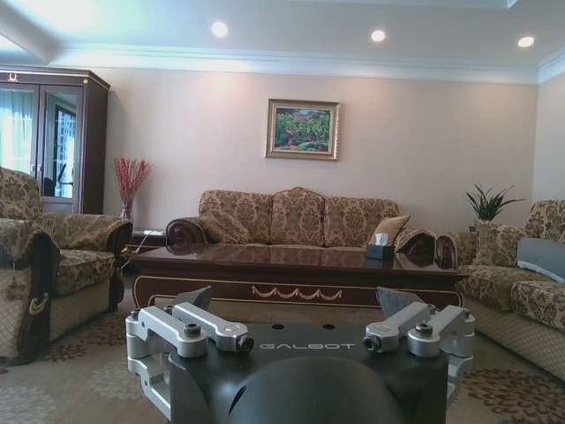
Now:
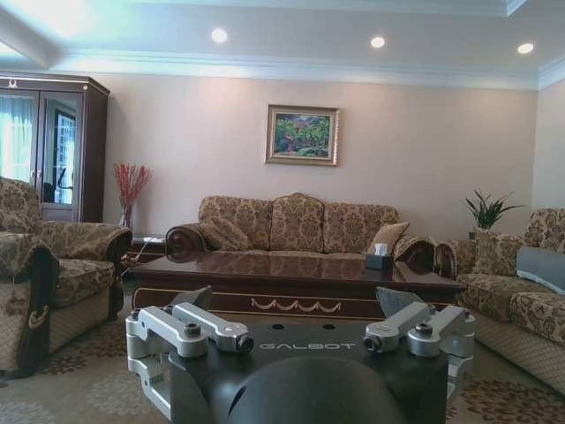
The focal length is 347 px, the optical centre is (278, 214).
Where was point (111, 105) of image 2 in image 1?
[112, 99]
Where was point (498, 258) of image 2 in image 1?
[498, 249]
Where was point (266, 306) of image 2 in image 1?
[267, 293]
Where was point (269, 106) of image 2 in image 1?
[270, 100]
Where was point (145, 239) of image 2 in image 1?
[145, 232]
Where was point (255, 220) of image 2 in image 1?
[255, 214]
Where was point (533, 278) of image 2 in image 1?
[534, 268]
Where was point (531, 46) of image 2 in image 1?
[531, 39]
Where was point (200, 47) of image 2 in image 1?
[201, 41]
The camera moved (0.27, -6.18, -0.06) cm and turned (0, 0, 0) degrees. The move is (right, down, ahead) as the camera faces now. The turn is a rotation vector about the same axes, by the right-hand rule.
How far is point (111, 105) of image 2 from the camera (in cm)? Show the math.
Same point in image 1: (112, 99)
Lens distortion: small
Corrected for the turn = (112, 99) rotated by (0, 0, 0) degrees = (112, 99)
Disparity in y = 99 − 105 = -6 px, too small to triangulate
Estimated depth ≈ 381.9 cm
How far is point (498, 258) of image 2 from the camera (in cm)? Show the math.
Same point in image 1: (498, 249)
Lens distortion: small
Corrected for the turn = (498, 249) rotated by (0, 0, 0) degrees = (498, 249)
Disparity in y = 249 − 258 = -9 px, too small to triangulate
Estimated depth ≈ 239.9 cm
